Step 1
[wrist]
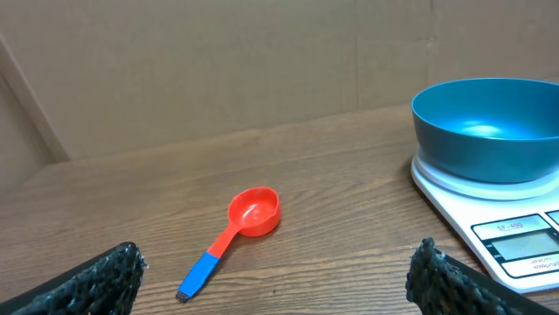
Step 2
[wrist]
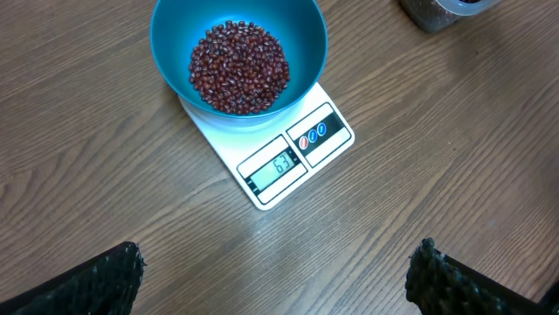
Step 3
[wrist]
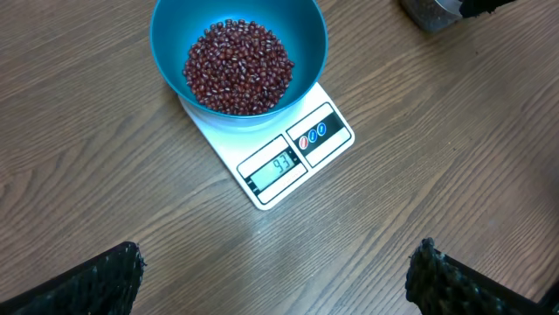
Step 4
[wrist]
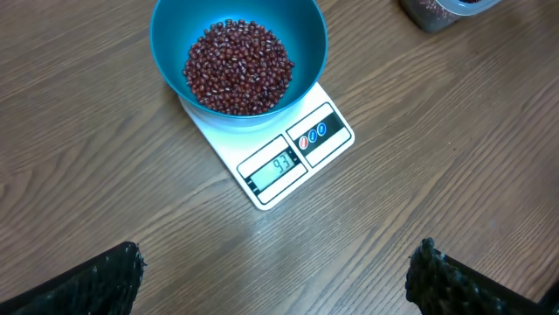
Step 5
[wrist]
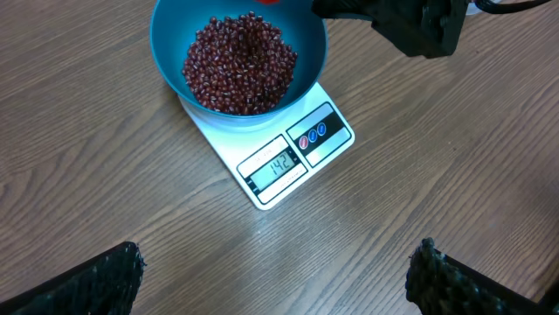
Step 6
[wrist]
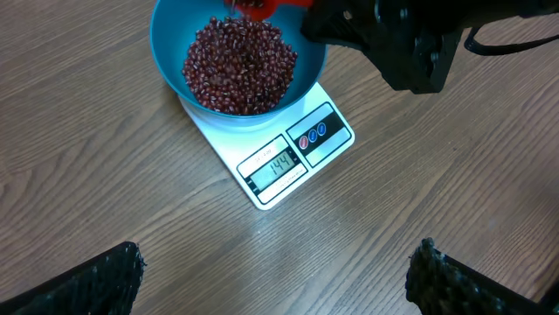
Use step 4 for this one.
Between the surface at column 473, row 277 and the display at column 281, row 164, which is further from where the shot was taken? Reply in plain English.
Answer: Between the display at column 281, row 164 and the surface at column 473, row 277, the greater distance from the camera belongs to the display at column 281, row 164.
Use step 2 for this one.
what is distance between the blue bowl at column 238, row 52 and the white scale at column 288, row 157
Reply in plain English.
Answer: The 3D distance between the blue bowl at column 238, row 52 and the white scale at column 288, row 157 comes to 13 cm.
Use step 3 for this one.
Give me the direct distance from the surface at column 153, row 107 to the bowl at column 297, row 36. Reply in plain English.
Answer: From the surface at column 153, row 107 to the bowl at column 297, row 36 it is 19 cm.
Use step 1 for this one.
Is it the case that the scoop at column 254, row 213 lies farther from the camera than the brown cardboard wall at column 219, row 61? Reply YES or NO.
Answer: NO
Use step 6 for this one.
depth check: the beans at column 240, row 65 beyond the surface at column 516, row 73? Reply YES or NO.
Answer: NO
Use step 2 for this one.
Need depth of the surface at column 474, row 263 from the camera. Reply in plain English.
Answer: The distance between the lens and the surface at column 474, row 263 is 36 cm.
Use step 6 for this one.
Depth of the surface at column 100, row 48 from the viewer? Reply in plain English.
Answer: The z-distance from the camera to the surface at column 100, row 48 is 35 cm.
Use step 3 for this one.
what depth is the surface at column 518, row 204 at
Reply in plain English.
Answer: The range from the camera to the surface at column 518, row 204 is 39 cm.
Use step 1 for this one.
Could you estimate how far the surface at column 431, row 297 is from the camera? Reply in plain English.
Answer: The depth of the surface at column 431, row 297 is 8 cm.
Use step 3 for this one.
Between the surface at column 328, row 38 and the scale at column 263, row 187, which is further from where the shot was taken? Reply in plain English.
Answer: Of the scale at column 263, row 187 and the surface at column 328, row 38, the more remote from the camera is the surface at column 328, row 38.
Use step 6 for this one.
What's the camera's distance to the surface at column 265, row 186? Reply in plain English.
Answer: The surface at column 265, row 186 is at a depth of 33 cm.
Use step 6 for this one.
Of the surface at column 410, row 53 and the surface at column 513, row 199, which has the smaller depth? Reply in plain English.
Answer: Out of the surface at column 410, row 53 and the surface at column 513, row 199, closest to the camera is the surface at column 410, row 53.
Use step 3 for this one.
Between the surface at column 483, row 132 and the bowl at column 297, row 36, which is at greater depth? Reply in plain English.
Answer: For the surface at column 483, row 132 versus the bowl at column 297, row 36, the deeper object is the surface at column 483, row 132.
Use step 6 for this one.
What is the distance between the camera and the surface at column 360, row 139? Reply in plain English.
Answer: Seen from the camera, the surface at column 360, row 139 lies at a depth of 37 cm.
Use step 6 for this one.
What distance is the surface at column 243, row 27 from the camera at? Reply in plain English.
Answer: The range from the camera to the surface at column 243, row 27 is 32 cm.
